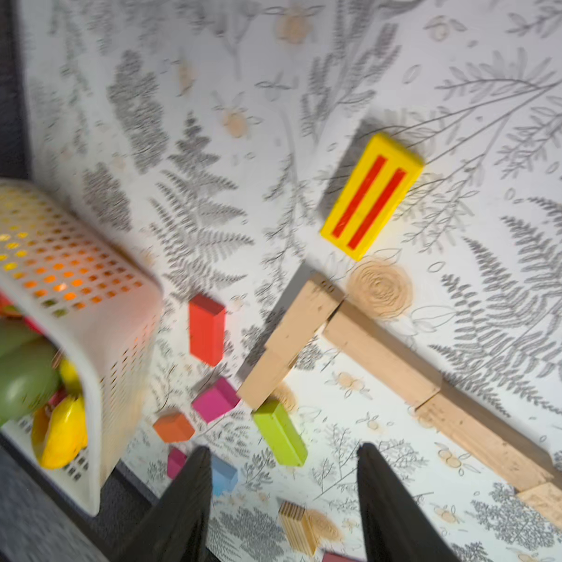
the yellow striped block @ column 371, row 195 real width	0.03 m
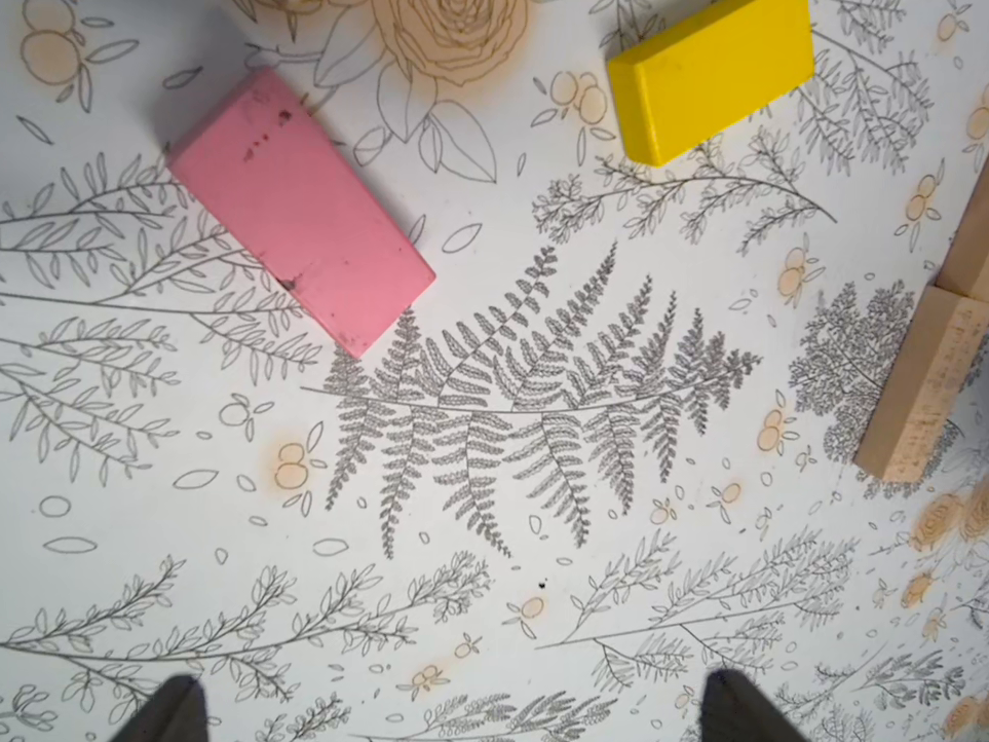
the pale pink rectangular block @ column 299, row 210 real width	0.03 m
